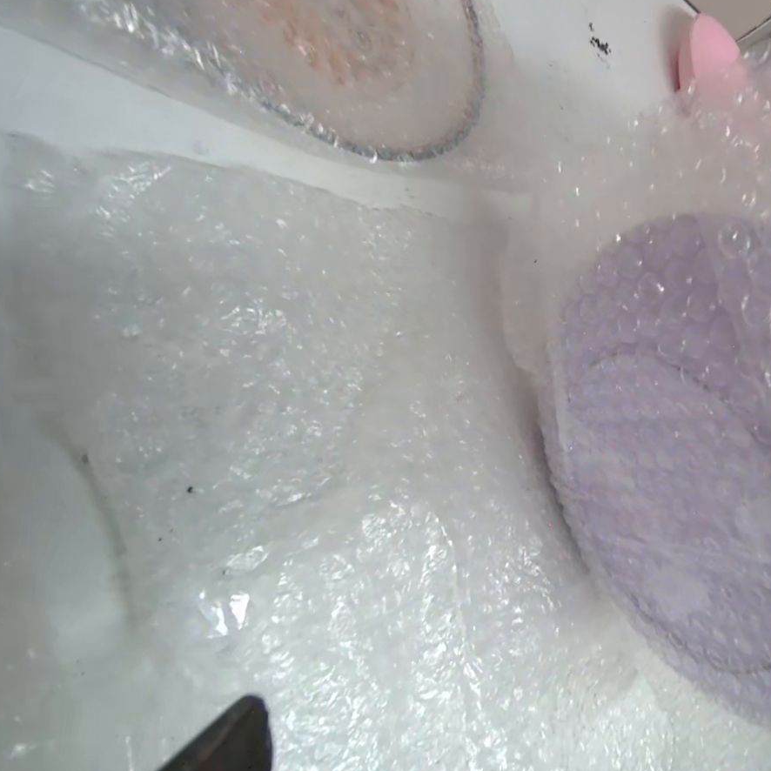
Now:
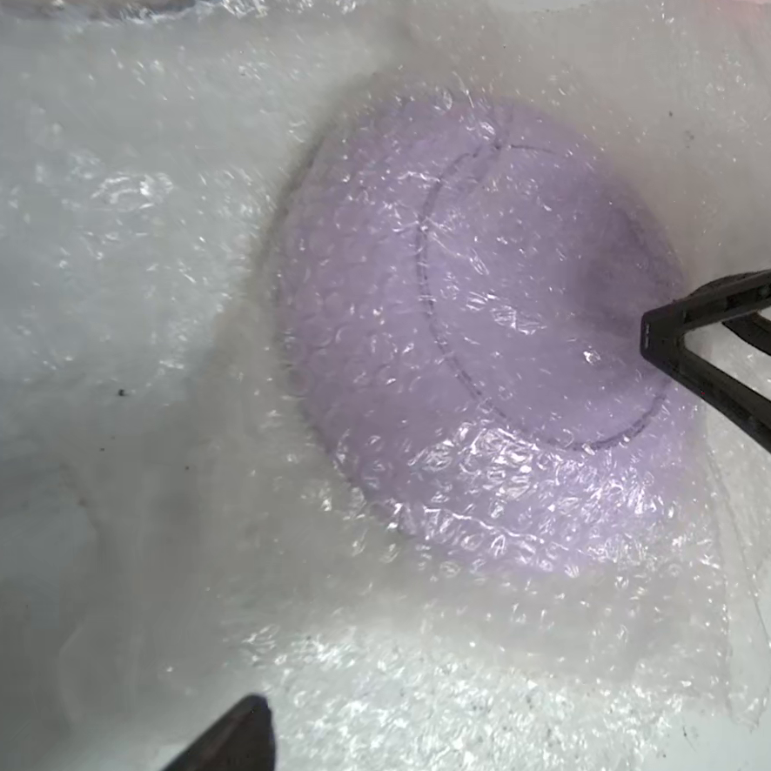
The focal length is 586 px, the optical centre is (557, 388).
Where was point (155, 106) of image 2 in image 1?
[382, 212]
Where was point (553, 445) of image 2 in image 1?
moved
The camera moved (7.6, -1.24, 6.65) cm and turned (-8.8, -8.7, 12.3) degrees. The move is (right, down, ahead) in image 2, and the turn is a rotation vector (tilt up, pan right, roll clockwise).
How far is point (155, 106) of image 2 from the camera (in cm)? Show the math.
In image 1: (382, 212)
Lens distortion: small, but non-square pixels can throw off triangulation
Depth by eye ≈ 19.4 cm
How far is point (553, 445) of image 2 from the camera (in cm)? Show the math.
In image 1: it moved, so can't triangulate
Depth by eye ≈ 24.5 cm
